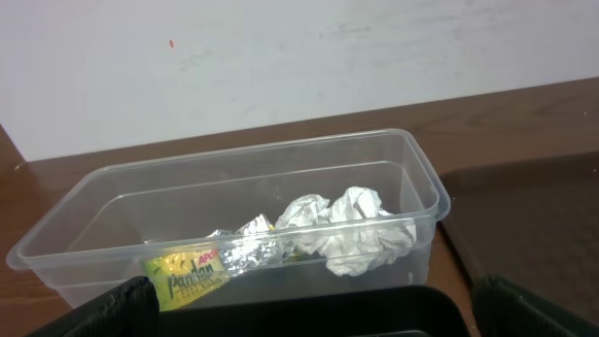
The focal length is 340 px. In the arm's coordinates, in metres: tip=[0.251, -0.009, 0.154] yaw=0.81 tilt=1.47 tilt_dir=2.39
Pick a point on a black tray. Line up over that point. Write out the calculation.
Black tray: pixel (399, 323)
Going straight down, the gripper lands: below the image
Offset right in the image ~ 0.049 m
Offset up in the image ~ 0.089 m
Image right, in the arm's axes = (cos(yaw), sin(yaw)) = (cos(0.81), sin(0.81)) = (0.689, 0.724)
Image up, in the arm's axes = (-sin(yaw), cos(yaw)) = (-0.724, 0.689)
Move = offset right * image right + offset up * image up = 0.049 * (0.689, 0.724) + 0.089 * (-0.724, 0.689) = (-0.031, 0.097) m
Goal = tip + move = (0.251, -0.009) + (-0.031, 0.097) = (0.220, 0.088) m
Distance to move = sqrt((-0.031)**2 + 0.097**2) = 0.102 m
Already lined up (within 0.02 m)? 0.102 >= 0.02, so no
